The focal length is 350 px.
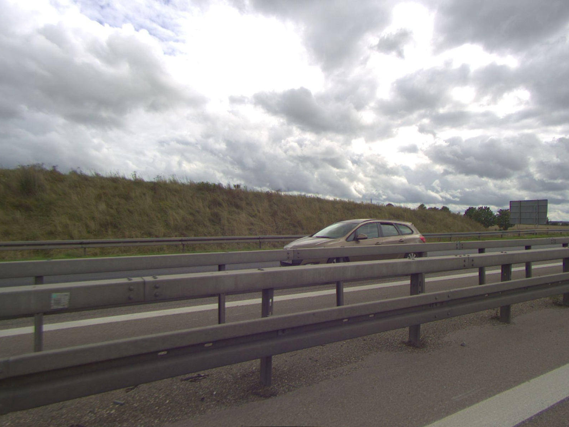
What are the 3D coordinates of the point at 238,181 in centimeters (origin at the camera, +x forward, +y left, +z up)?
(3568, 466, 311)

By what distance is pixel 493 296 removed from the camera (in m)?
4.51

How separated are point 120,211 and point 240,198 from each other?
10548 millimetres

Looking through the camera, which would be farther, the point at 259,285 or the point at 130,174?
the point at 130,174

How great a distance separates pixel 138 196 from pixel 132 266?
990 inches

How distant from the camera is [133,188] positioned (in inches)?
1091

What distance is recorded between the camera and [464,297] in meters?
4.26

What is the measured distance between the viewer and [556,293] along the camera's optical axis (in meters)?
6.36

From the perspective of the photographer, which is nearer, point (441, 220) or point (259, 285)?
point (259, 285)

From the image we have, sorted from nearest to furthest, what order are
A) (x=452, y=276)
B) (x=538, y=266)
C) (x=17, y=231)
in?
(x=452, y=276) < (x=538, y=266) < (x=17, y=231)

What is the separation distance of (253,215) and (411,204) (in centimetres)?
2744

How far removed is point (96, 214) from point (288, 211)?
16.6m

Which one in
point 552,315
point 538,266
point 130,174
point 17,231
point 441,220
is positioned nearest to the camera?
point 552,315

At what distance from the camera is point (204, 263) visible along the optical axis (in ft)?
14.6

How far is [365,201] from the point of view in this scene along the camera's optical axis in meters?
44.0

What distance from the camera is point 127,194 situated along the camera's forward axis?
1060 inches

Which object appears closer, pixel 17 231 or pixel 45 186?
pixel 17 231

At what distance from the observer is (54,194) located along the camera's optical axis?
24.0 m

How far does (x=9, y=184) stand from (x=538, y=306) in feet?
93.6

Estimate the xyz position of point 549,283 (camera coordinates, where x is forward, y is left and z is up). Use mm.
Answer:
(5349, -4054, -1029)

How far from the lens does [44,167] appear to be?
2571 cm

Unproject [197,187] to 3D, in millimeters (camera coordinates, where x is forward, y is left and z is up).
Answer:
(31726, 7889, 2248)

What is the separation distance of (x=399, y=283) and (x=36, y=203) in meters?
23.6
